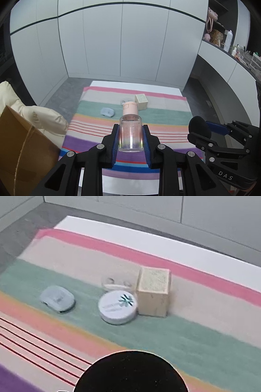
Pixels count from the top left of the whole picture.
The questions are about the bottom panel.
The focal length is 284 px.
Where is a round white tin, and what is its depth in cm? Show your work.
Pixel: (118, 307)
Endpoints: (98, 307), (137, 307)
Size in pixels = 137 - 98 = 39 px
Physical size ~ 5.7 cm
Distance = focal length * physical size / size in pixels = 284 * 5.7 / 39 = 41.5 cm
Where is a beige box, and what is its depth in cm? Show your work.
Pixel: (153, 290)
Endpoints: (151, 316), (154, 268)
Size in pixels = sqrt((154 - 151)**2 + (316 - 268)**2) = 48 px
Physical size ~ 7.0 cm
Distance = focal length * physical size / size in pixels = 284 * 7.0 / 48 = 41.4 cm
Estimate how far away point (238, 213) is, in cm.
102.8
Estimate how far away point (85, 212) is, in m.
1.466
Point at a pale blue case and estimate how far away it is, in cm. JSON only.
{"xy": [57, 298], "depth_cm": 42.9}
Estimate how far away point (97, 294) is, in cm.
44.7
